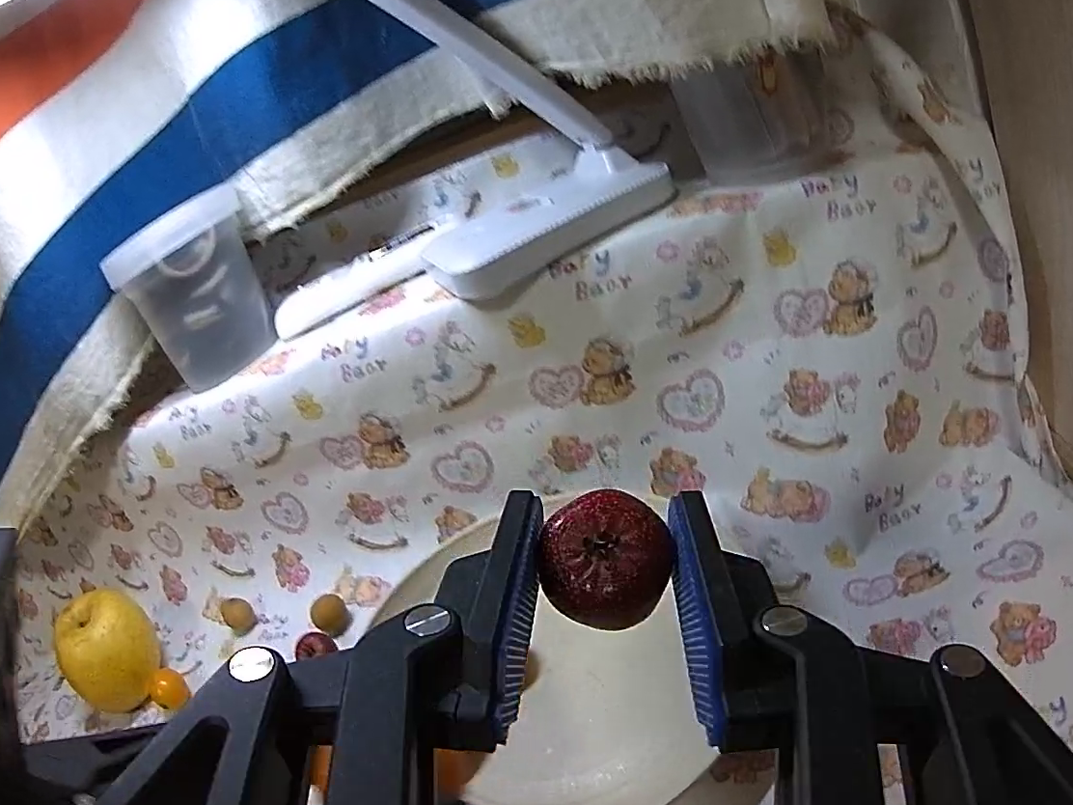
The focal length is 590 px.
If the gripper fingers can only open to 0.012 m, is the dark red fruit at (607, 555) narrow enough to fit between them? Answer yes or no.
no
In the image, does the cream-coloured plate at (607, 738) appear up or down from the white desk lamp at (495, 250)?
down
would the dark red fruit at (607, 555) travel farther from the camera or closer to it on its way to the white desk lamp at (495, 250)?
farther
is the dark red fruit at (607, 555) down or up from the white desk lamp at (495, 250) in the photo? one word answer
down
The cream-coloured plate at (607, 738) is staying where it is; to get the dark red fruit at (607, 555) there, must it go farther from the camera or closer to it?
farther
